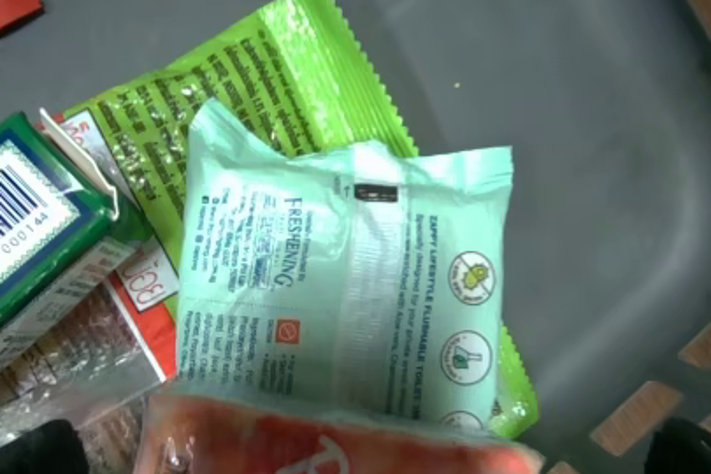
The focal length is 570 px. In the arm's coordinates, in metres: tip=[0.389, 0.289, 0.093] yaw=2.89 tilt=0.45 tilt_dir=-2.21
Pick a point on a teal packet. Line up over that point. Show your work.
Teal packet: pixel (339, 302)
Spot straight below the gripper: (344, 407)
Offset right in the picture ≈ -0.001 m
Offset up in the picture ≈ 0.021 m
Picture right, in the arm's axes = (cos(yaw), sin(yaw)) = (cos(2.89), sin(2.89)) = (-0.969, 0.249)
Picture up, in the arm's axes = (-sin(yaw), cos(yaw)) = (-0.249, -0.969)
Move = offset right × picture right + offset up × picture up = -0.001 × (-0.969, 0.249) + 0.021 × (-0.249, -0.969) = (-0.004, -0.021) m
Goal = tip + move = (0.389, 0.289) + (-0.004, -0.021) = (0.385, 0.268) m
Distance to move = √((-0.004)² + (-0.021)²) = 0.021 m
Lined up before the move (within 0.02 m)? 0.021 ≥ 0.02, so no
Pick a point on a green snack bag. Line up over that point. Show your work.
Green snack bag: pixel (285, 69)
Spot straight below the gripper: (344, 407)
Offset right in the picture ≈ -0.012 m
Offset up in the picture ≈ 0.078 m
Picture right, in the arm's axes = (cos(yaw), sin(yaw)) = (cos(2.89), sin(2.89)) = (-0.969, 0.249)
Picture up, in the arm's axes = (-sin(yaw), cos(yaw)) = (-0.249, -0.969)
Move = offset right × picture right + offset up × picture up = -0.012 × (-0.969, 0.249) + 0.078 × (-0.249, -0.969) = (-0.008, -0.079) m
Goal = tip + move = (0.389, 0.289) + (-0.008, -0.079) = (0.381, 0.210) m
Distance to move = √((-0.008)² + (-0.079)²) = 0.079 m
Lined up before the move (within 0.02 m)? 0.079 ≥ 0.02, so no
